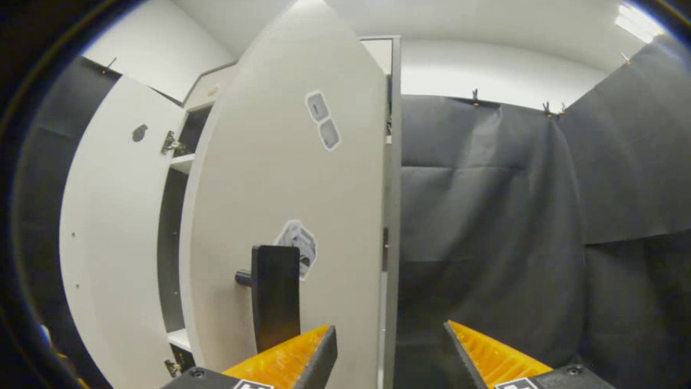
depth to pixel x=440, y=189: 86.4 cm.
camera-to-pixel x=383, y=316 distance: 28.6 cm.
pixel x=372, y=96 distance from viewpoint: 33.1 cm.
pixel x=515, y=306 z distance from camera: 65.6 cm.
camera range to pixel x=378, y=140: 33.2 cm.
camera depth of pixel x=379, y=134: 33.7 cm.
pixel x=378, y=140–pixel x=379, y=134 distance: 1.3 cm.
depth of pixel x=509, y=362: 6.5 cm.
